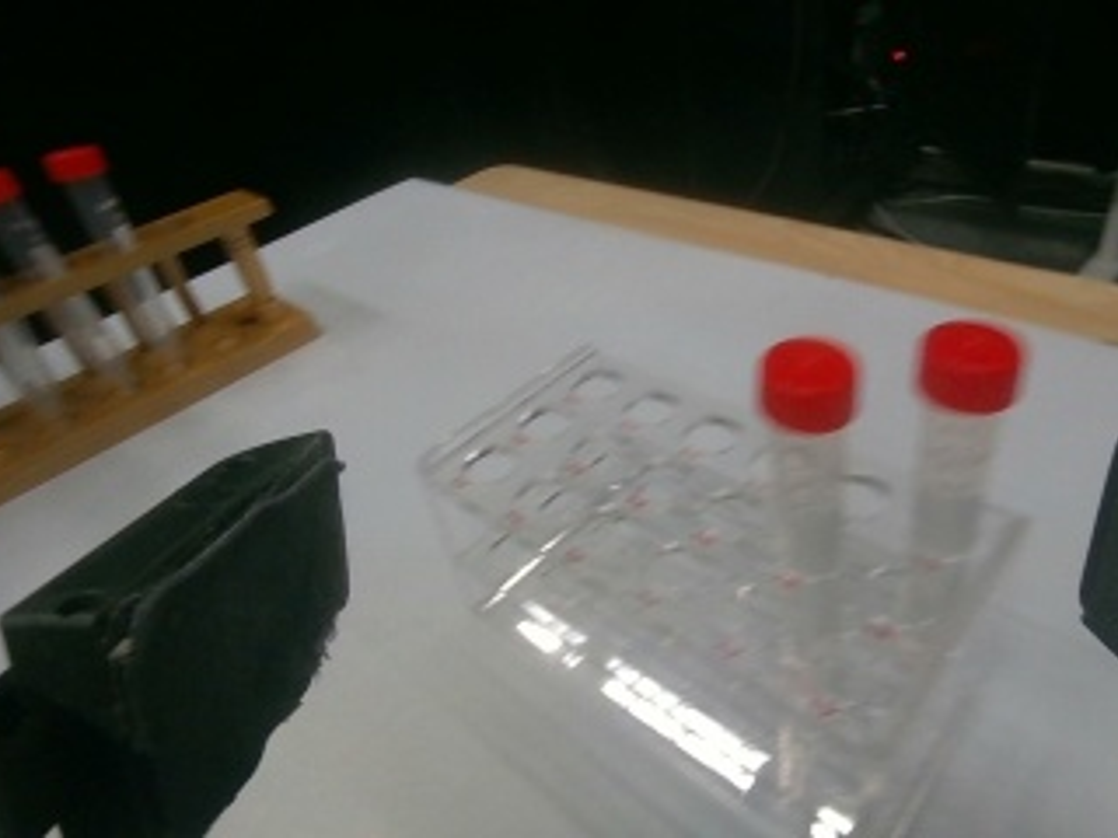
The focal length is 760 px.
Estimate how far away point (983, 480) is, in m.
0.170
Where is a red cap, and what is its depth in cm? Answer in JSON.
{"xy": [808, 368], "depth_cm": 15.4}
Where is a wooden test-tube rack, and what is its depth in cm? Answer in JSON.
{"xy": [5, 448], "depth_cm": 37.1}
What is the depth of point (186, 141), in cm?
104.8
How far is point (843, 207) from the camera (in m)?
1.802
